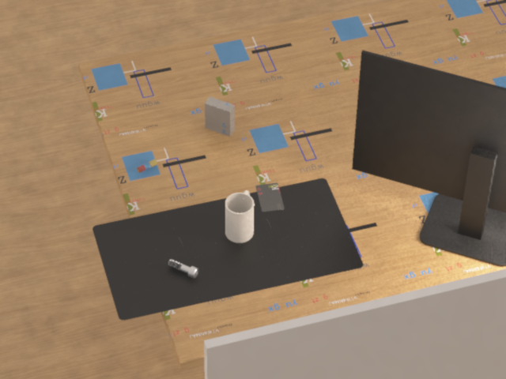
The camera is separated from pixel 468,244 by three hundred seventy-two centimetres.
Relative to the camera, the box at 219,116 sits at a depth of three hundred ninety-three centimetres.
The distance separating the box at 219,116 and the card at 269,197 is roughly twenty-five centimetres.
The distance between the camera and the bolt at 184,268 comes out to three hundred sixty-six centimetres.
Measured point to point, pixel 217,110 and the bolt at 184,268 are forty-six centimetres apart.
